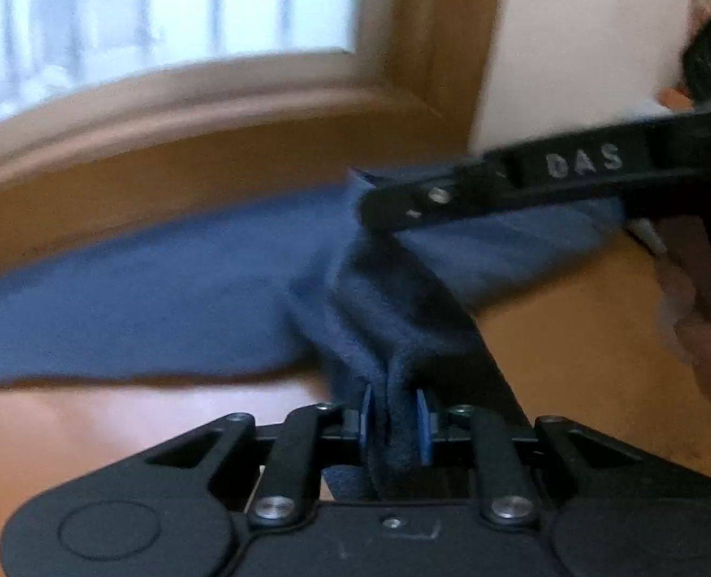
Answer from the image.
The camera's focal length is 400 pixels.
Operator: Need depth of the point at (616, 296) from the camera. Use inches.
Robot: 14.0 in
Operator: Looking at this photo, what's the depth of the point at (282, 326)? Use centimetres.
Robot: 30.6 cm
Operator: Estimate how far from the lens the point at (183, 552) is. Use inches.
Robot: 1.8 in
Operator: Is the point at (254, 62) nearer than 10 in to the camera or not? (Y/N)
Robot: N
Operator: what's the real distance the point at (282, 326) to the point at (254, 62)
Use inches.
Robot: 14.2 in
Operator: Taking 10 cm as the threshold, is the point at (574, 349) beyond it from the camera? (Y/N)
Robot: Y
